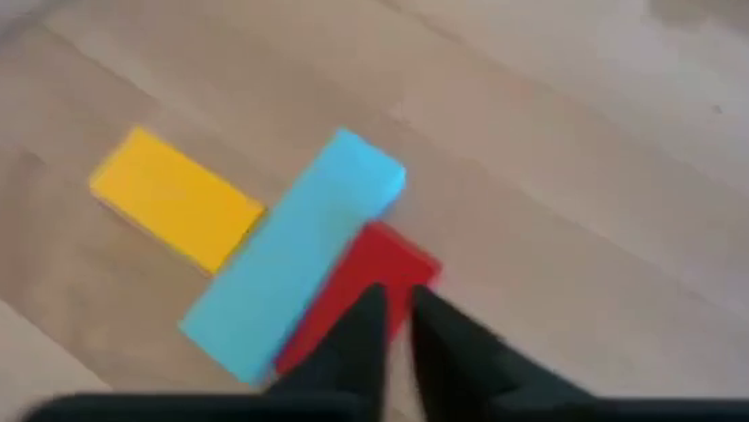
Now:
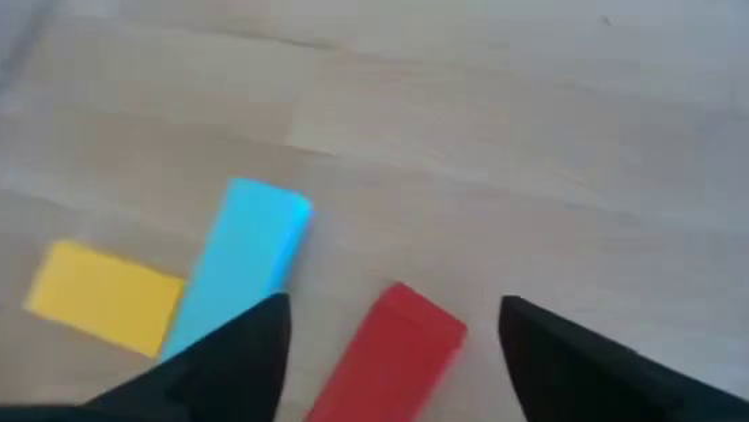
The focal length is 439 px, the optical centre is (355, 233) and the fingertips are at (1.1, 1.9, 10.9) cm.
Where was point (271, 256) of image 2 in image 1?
[358, 212]
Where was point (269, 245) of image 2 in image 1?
[360, 204]
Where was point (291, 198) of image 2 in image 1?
[393, 165]
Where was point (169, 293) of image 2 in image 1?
[246, 216]
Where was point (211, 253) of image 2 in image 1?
[299, 191]
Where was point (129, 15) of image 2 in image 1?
out of view
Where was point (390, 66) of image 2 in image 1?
[510, 83]
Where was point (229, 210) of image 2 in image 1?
[330, 156]
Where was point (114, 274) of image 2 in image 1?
[194, 179]
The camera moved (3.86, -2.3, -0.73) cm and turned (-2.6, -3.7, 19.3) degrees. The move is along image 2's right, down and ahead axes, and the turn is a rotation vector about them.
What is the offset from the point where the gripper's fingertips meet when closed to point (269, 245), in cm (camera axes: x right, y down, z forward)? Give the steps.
Match in image 1: (360, 204)
Lens distortion: small
Corrected for the turn = (360, 204) rotated by (2.6, 3.7, -19.3) degrees = (375, 179)
Parallax in x = 375 - 269 = 106 px
Pixels from centre = 375 - 355 = 20 px
Depth = (focal length × move right - pixels from centre × move ahead) / parallax = (439 × 3.86 - 20 × (-0.73)) / 106 = (1694.54 - (-14.6)) / 106 = 1709.14 / 106 = 16.1 cm
Right of the camera = (x - centre x) × depth / focal length = (269 - 355) × 16.1 / 439 = -3.2 cm
Down from the camera = (y - centre y) × depth / focal length = (245 - 233) × 16.1 / 439 = 0.4 cm
Offset = (right, down, depth) - fingertips = (-3.2, 0.4, 16.1) - (1.1, 1.9, 10.9) = (-4.3, -1.5, 5.2) cm
Between the fingers? no
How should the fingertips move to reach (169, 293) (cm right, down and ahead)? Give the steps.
Match in image 1: (246, 216)
Lens distortion: small
Corrected for the turn = (246, 216) rotated by (2.6, 3.7, -19.3) degrees = (272, 229)
Parallax in x = 272 - 169 = 103 px
Pixels from centre = 272 - 355 = -83 px
Depth = (focal length × move right - pixels from centre × move ahead) / parallax = (439 × 3.86 - (-83) × (-0.73)) / 103 = (1694.54 - 60.59) / 103 = 1633.95 / 103 = 15.9 cm
Right of the camera = (x - centre x) × depth / focal length = (169 - 355) × 15.9 / 439 = -6.7 cm
Down from the camera = (y - centre y) × depth / focal length = (293 - 233) × 15.9 / 439 = 2.2 cm
Offset = (right, down, depth) - fingertips = (-6.7, 2.2, 15.9) - (1.1, 1.9, 10.9) = (-7.8, 0.3, 5.0) cm
Between the fingers? no
